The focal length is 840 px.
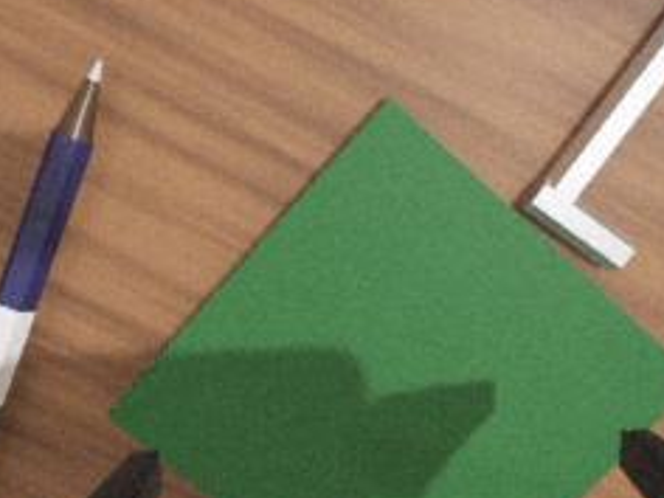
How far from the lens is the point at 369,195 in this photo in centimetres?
19.8

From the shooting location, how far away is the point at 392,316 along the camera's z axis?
0.204 m

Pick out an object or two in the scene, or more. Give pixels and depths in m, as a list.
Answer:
- tile (400, 367): 0.206 m
- hex key (617, 125): 0.193 m
- pencil (9, 316): 0.198 m

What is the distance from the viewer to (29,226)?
0.194 m

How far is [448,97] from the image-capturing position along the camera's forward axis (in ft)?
0.655

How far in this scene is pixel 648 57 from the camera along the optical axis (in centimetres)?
19.2

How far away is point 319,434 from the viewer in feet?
0.685

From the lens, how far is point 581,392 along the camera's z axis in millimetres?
208

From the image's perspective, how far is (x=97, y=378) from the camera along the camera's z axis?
0.211m
